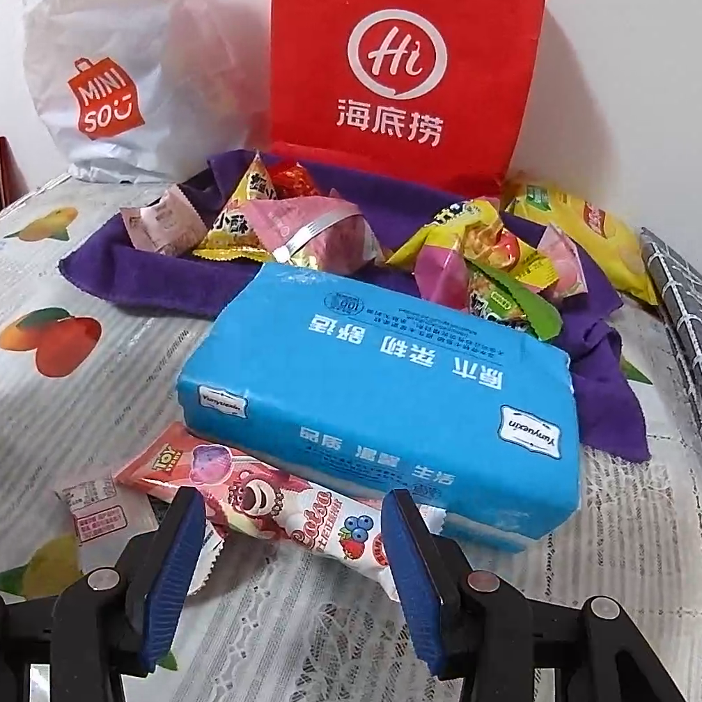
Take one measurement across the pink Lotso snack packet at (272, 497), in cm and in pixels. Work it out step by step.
Actual span ≈ 2.5 cm
Edge pixels: (257, 536), (284, 470)
Apparent span = √((284 − 257)² + (536 − 470)²) = 71 px
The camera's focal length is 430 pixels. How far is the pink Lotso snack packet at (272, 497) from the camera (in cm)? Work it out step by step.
Depth = focal length × actual span / apparent span = 430 × 2.5 / 71 = 15.1 cm
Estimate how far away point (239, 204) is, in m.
0.272
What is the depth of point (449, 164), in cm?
31.6
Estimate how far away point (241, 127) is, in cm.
37.5
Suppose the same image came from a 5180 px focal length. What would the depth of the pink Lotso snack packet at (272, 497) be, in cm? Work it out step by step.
Depth = focal length × actual span / apparent span = 5180 × 2.5 / 71 = 182.4 cm
